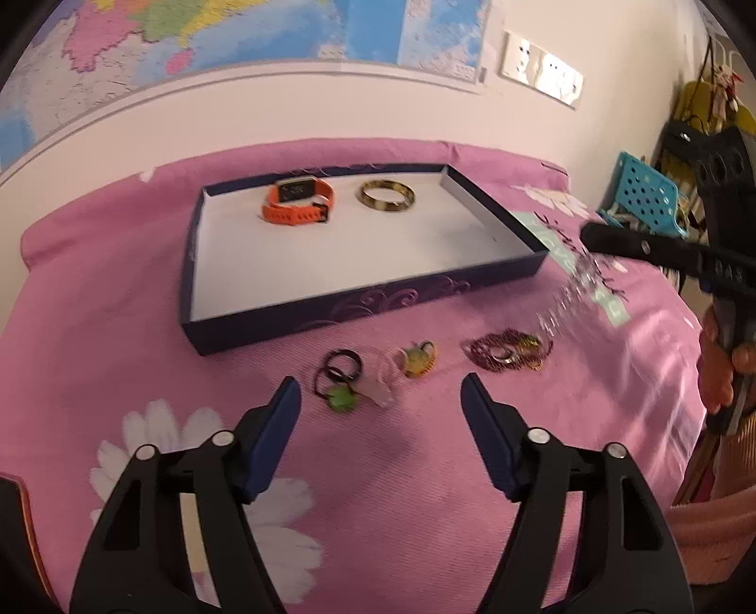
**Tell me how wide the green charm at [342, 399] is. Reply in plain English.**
Probably around 0.6 inches.

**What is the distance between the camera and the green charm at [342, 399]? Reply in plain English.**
5.8 inches from the camera.

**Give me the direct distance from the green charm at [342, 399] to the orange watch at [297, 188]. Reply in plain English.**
~8.7 inches

